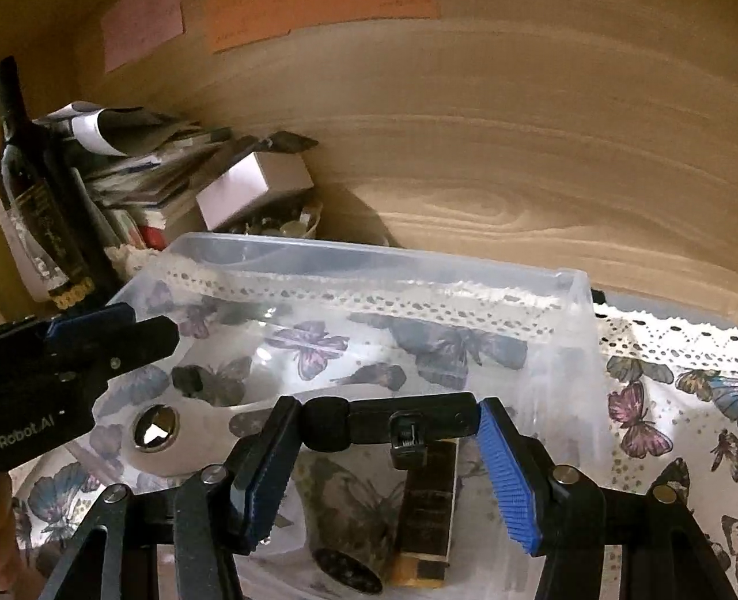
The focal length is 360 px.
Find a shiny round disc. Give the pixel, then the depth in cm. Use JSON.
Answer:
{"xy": [158, 436], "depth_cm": 14.4}

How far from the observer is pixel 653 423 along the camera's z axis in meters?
0.152

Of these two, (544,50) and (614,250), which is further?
(614,250)

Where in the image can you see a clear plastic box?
(581, 340)

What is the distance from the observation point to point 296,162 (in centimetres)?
28.5

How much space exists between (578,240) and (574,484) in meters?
0.245

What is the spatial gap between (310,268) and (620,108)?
0.248 meters

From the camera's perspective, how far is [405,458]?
10.6 cm

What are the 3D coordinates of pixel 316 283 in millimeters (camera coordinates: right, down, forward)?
(-37, -12, 248)

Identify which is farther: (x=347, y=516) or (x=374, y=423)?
(x=347, y=516)

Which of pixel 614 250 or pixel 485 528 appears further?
pixel 614 250

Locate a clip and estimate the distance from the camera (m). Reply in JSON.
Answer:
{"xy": [397, 424], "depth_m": 0.108}

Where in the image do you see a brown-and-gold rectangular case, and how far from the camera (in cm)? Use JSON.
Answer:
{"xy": [426, 519], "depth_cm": 12.9}

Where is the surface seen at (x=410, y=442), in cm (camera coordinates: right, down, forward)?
(1.3, 4.5, 10.5)

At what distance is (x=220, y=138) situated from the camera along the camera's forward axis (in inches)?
11.35

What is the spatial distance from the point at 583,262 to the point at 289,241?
0.236 meters

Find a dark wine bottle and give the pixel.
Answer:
(34, 191)

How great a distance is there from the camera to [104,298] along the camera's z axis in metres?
0.260

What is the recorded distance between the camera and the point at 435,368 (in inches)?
8.24

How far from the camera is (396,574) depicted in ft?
0.376

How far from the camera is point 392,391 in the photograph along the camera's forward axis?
0.657 ft

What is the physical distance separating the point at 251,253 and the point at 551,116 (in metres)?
0.229

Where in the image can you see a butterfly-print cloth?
[731, 427]
